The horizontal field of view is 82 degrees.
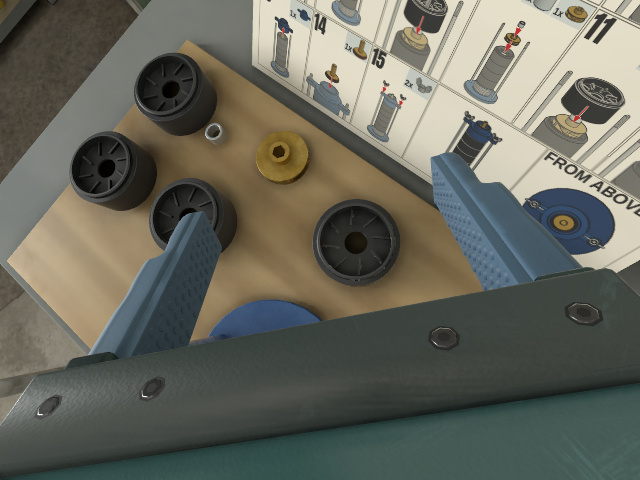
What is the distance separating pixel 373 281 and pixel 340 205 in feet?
0.250

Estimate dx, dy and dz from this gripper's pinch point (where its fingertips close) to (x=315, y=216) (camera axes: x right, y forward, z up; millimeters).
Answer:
(-4, 231, 10)

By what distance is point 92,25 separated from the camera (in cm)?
151.2

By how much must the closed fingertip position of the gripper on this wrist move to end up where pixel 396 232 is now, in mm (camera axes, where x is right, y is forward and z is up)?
(69, 179, -8)

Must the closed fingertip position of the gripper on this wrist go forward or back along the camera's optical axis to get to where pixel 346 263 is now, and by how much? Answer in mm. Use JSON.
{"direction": "forward", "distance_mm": 187}

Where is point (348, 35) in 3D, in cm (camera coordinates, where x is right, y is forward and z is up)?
(2.6, 33.2, 18.4)

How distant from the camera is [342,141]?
1.326ft

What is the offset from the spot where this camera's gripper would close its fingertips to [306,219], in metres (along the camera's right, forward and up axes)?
(-0.013, 0.232, 0.007)

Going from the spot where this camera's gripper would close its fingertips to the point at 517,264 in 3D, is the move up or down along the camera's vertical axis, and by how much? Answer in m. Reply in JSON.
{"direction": "down", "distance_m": 0.020}

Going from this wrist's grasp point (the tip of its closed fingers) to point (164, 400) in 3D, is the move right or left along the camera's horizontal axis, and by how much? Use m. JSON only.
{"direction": "left", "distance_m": 0.026}

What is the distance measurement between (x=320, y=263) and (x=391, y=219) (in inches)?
2.98

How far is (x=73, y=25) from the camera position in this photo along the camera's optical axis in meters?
1.529

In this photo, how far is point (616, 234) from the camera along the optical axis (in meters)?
0.292

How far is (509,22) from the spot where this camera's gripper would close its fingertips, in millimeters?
210

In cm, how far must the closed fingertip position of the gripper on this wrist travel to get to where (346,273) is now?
19.3

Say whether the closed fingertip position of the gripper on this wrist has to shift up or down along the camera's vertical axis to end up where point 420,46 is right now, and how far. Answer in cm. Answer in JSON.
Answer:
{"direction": "up", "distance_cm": 14.2}

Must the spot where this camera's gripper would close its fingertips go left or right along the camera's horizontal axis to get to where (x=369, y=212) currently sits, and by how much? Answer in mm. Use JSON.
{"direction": "right", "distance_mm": 47}

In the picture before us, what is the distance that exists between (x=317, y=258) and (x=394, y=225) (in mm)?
76

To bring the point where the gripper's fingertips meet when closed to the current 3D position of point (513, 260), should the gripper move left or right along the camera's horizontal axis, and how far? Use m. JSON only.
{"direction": "right", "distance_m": 0.046}

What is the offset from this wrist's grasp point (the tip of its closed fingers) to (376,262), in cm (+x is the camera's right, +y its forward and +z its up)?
(5.2, 18.3, -3.5)
